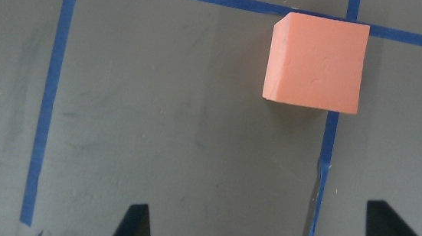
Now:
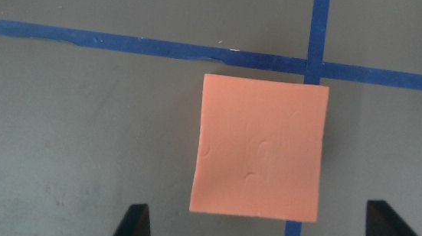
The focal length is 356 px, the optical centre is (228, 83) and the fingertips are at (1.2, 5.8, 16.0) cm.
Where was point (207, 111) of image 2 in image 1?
[290, 36]
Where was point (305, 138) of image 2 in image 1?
[352, 58]
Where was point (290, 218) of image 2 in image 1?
[340, 110]
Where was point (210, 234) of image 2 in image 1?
[268, 140]
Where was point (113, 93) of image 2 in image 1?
[206, 33]
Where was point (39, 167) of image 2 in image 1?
[148, 83]
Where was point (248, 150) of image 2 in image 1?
[315, 63]
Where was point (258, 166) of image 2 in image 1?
[321, 74]
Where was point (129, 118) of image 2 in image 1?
[216, 52]
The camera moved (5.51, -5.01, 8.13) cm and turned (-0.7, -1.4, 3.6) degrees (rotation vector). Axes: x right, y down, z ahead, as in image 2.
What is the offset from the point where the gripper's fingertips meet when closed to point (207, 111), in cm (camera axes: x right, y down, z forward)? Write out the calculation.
Match in image 1: (290, 36)
Lens distortion: small
Corrected for the turn = (290, 36) rotated by (0.7, 1.4, -3.6) degrees = (296, 27)
Disparity in x = 296 − 207 = 89 px
Pixels from centre = 296 − 228 = 68 px
Depth = (focal length × move right − pixels from centre × move ahead) / disparity = (356 × 5.51 − 68 × 8.13) / 89 = (1961.56 − 552.84) / 89 = 1408.72 / 89 = 15.8 cm
Right of the camera = (x − centre x) × depth / focal length = (207 − 228) × 15.8 / 356 = -0.9 cm
Down from the camera = (y − centre y) × depth / focal length = (111 − 83) × 15.8 / 356 = 1.2 cm
Offset = (right, down, depth) − fingertips = (-0.9, 1.2, 15.8) − (1.2, 5.8, 16.0) = (-2.1, -4.6, -0.2) cm
Between the fingers? no
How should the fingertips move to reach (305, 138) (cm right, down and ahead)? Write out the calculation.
Match in image 1: (352, 58)
Lens distortion: small
Corrected for the turn = (352, 58) rotated by (0.7, 1.4, -3.6) degrees = (360, 45)
Disparity in y = 45 − 138 = -93 px
Pixels from centre = 45 − 83 = -38 px
Depth = (focal length × move down − pixels from centre × move ahead) / disparity = (356 × (-5.01) − (-38) × 8.13) / (-93) = (-1783.56 − (-308.94)) / (-93) = -1474.62 / (-93) = 15.9 cm
Right of the camera = (x − centre x) × depth / focal length = (305 − 228) × 15.9 / 356 = 3.4 cm
Down from the camera = (y − centre y) × depth / focal length = (138 − 83) × 15.9 / 356 = 2.5 cm
Offset = (right, down, depth) − fingertips = (3.4, 2.5, 15.9) − (1.2, 5.8, 16.0) = (2.2, -3.3, -0.1) cm
Between the fingers? no
